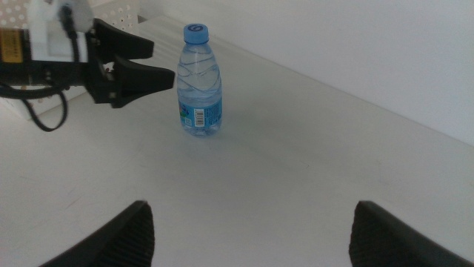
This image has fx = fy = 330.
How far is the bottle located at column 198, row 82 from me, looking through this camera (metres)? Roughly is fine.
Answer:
Approx. 0.46 m
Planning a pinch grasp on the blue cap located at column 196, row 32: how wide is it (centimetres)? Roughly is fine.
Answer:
Approx. 3 cm
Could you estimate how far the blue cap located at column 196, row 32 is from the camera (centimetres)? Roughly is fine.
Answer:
Approx. 42 cm
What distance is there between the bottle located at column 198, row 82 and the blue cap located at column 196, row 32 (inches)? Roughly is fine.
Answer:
Approx. 3 in
